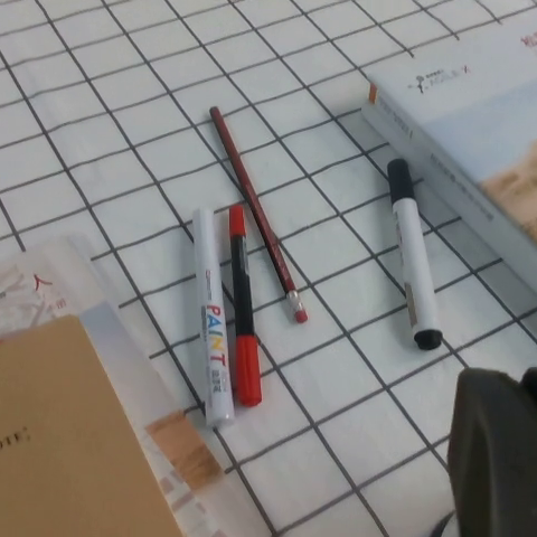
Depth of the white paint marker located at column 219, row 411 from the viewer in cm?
About 34.9 cm.
